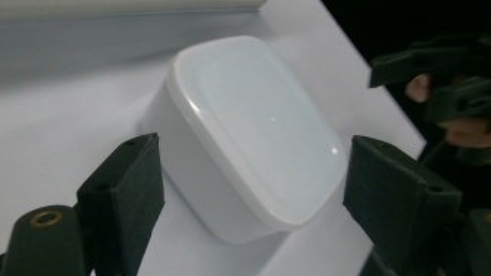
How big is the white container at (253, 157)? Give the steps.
Physical size ≈ 11.7 cm
Opposite edges: (179, 55), (303, 224)
Apparent size = √((303 - 179)² + (224 - 55)²) = 210 px
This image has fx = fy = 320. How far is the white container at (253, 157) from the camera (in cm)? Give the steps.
Distance from the camera = focal length · physical size / apparent size = 320 · 11.7 / 210 = 17.8 cm
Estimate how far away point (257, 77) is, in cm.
21.3
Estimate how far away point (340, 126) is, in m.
0.39
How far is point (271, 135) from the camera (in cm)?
19.4
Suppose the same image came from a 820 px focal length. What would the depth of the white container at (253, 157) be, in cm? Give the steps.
Distance from the camera = focal length · physical size / apparent size = 820 · 11.7 / 210 = 45.7 cm
